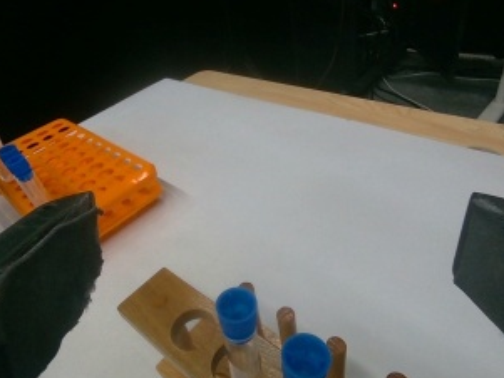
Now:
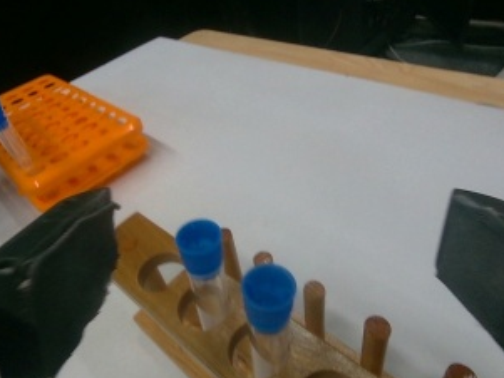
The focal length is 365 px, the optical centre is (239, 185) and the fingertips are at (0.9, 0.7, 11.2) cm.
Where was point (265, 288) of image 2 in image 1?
[303, 357]
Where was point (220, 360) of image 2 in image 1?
out of view
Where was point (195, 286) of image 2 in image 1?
[229, 346]
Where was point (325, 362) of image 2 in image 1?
out of view
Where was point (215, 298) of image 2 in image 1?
[246, 356]
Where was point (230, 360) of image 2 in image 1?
out of view
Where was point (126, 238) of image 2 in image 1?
[155, 294]
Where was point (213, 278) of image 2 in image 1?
[248, 341]
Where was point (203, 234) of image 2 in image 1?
[239, 302]
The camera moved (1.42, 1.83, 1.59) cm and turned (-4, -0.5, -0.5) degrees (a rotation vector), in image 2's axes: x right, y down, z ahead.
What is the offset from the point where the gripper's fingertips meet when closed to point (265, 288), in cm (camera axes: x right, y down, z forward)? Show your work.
Same point in image 1: (303, 357)
Lens distortion: small
Without the rotation = (303, 357) rotated by (4, 0.5, 0.5) degrees = (303, 328)
Parallax in y = 328 - 288 = 40 px
Pixels from centre = 328 - 185 = 143 px
Depth = (focal length × move down - pixels from centre × move ahead) / parallax = (365 × 1.83 - 143 × 1.59) / 40 = (667.95 - 227.37) / 40 = 440.58 / 40 = 11.0 cm
Right of the camera = (x - centre x) × depth / focal length = (265 - 239) × 11.0 / 365 = 0.8 cm
Down from the camera = (y - centre y) × depth / focal length = (288 - 185) × 11.0 / 365 = 3.1 cm
From the fingertips = (right, down, depth) - fingertips = (0.8, 3.1, 11.0) - (0.9, 0.7, 11.2) = (-0.1, 2.4, -0.2) cm
Would closing now pinch that exact spot? no
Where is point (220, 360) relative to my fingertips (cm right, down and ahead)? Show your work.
Same point in image 1: out of view, so can't triangulate
Estimated depth ≈ 13.4 cm
Right of the camera = (x - centre x) × depth / focal length = (220 - 239) × 13.4 / 365 = -0.7 cm
Down from the camera = (y - centre y) × depth / focal length = (360 - 185) × 13.4 / 365 = 6.4 cm
From the fingertips = (right, down, depth) - fingertips = (-0.7, 6.4, 13.4) - (0.9, 0.7, 11.2) = (-1.6, 5.7, 2.2) cm
Would closing now pinch that exact spot? no
